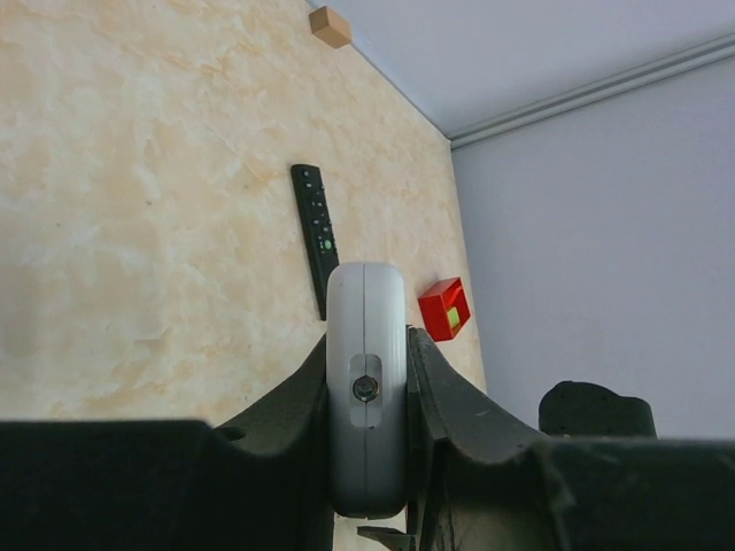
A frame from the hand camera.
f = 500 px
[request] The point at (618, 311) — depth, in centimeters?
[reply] about 80.2 centimeters
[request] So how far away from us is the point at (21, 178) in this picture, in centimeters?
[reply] about 26.5 centimeters
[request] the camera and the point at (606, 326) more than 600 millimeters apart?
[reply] yep
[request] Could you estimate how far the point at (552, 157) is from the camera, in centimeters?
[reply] about 89.1 centimeters
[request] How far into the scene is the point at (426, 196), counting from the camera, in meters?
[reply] about 0.781 meters
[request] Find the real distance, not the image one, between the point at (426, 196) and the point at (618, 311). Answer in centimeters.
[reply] about 36.8 centimeters
